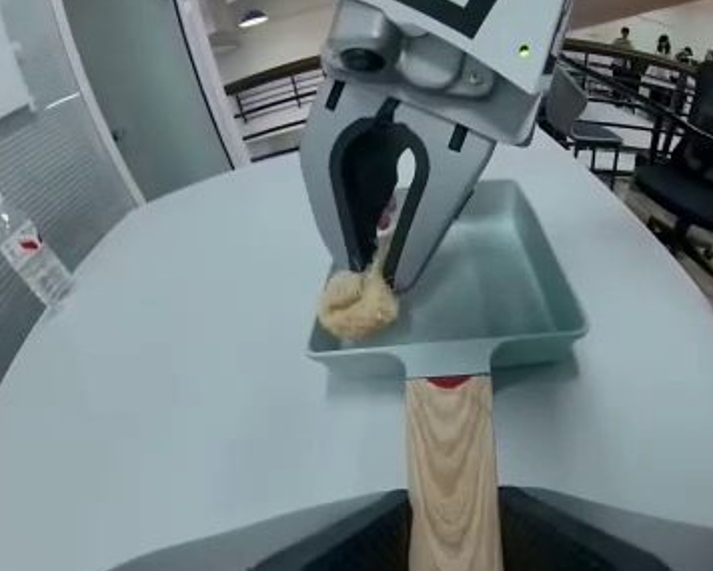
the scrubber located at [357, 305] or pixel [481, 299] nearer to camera scrubber located at [357, 305]
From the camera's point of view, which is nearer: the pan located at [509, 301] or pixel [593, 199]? pan located at [509, 301]
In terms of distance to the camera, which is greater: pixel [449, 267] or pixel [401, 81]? pixel [449, 267]
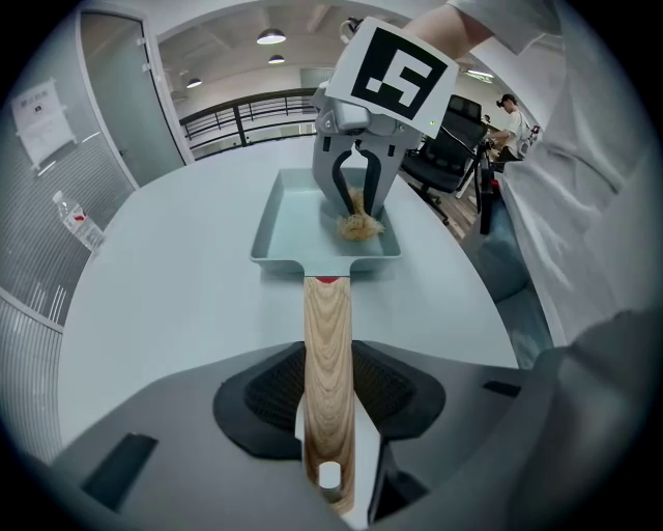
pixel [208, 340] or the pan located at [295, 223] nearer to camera pixel [208, 340]
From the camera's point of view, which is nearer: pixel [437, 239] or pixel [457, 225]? pixel [437, 239]
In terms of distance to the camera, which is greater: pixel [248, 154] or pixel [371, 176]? pixel [248, 154]
